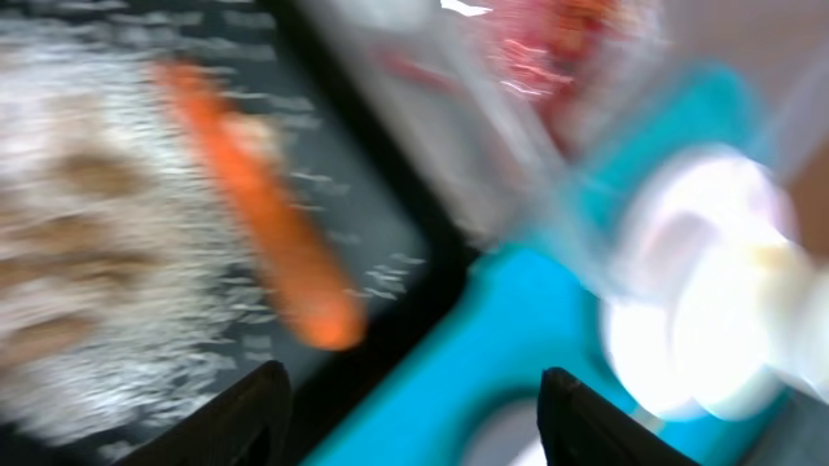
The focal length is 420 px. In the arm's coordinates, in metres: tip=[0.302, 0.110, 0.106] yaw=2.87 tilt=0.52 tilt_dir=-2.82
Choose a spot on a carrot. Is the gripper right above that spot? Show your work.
Carrot: pixel (259, 240)
Spot straight below the gripper: (310, 269)
Gap right in the picture ≈ -0.021 m
Gap up in the picture ≈ 0.016 m
Picture right, in the arm's axes = (cos(yaw), sin(yaw)) = (cos(2.87), sin(2.87)) = (-0.963, 0.268)
Picture up, in the arm's axes = (-sin(yaw), cos(yaw)) = (-0.268, -0.963)
Move = gap right × picture right + gap up × picture up = -0.021 × (-0.963, 0.268) + 0.016 × (-0.268, -0.963) = (0.016, -0.021) m
Target = tip + move = (0.302, 0.110) + (0.016, -0.021) = (0.318, 0.089) m
Distance to move = √(0.016² + (-0.021)²) = 0.026 m
Lined up (within 0.02 m)? 0.026 ≥ 0.02, so no
